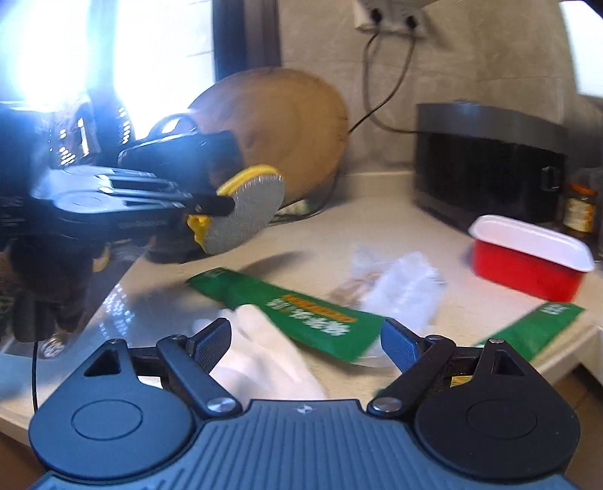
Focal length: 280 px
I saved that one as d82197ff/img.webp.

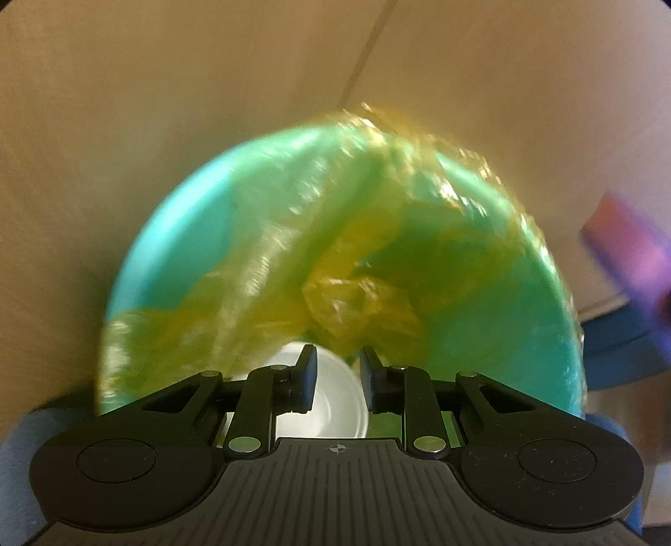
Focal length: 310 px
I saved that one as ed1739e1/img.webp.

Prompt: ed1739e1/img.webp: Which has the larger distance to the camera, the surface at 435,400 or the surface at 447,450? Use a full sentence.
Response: Of the surface at 435,400 and the surface at 447,450, the one farther from the camera is the surface at 435,400.

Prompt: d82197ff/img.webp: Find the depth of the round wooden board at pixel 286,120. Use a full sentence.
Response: The depth at the round wooden board at pixel 286,120 is 0.517 m.

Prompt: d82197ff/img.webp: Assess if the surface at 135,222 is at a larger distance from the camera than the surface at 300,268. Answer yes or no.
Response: No

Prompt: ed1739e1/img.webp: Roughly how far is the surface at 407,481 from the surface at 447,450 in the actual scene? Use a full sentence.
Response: The surface at 407,481 and the surface at 447,450 are 0.013 m apart.

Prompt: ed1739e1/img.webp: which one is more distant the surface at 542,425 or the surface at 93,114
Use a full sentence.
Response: Between the surface at 542,425 and the surface at 93,114, the object deeper in the scene is the surface at 93,114.

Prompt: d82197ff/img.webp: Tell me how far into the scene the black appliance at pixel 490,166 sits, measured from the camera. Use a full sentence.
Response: The distance between the lens and the black appliance at pixel 490,166 is 0.355 m.

